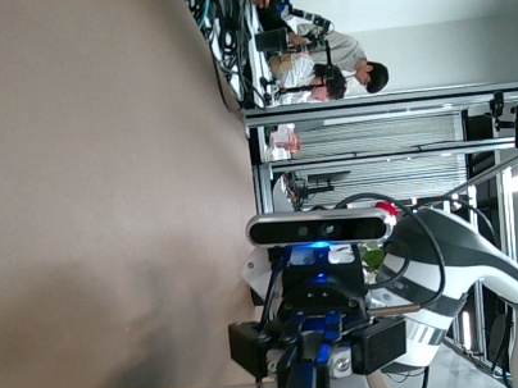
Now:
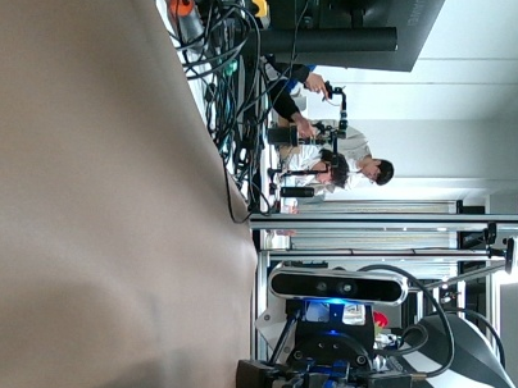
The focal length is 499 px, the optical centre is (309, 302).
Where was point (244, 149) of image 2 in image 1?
[229, 31]
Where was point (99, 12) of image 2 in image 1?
out of view
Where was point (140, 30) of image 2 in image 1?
out of view
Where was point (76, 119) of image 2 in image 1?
out of view
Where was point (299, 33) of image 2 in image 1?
out of view
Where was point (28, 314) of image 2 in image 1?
out of view
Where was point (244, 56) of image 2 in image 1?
out of view
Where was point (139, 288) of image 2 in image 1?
[126, 111]
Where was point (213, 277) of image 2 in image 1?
[210, 152]
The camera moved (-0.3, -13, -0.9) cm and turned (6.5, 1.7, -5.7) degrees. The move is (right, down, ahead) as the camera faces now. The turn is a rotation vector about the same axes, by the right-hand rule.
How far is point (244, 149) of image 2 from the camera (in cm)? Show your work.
Match in image 1: (229, 31)
Lens distortion: small
Corrected for the turn = (229, 31) rotated by (-6.5, -1.7, 5.7) degrees = (242, 92)
Parallax in y = 92 - 149 = -57 px
Pixels from centre = 92 - 302 = -210 px
Depth = (focal length * move down - pixels from centre * move ahead) / parallax = (499 * (-13) - (-210) * (-0.9)) / (-57) = (-6487 - 189) / (-57) = -6676 / (-57) = 117.1 cm
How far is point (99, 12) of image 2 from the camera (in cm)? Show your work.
Match in image 1: out of view, so can't triangulate
Estimated depth ≈ 38.4 cm
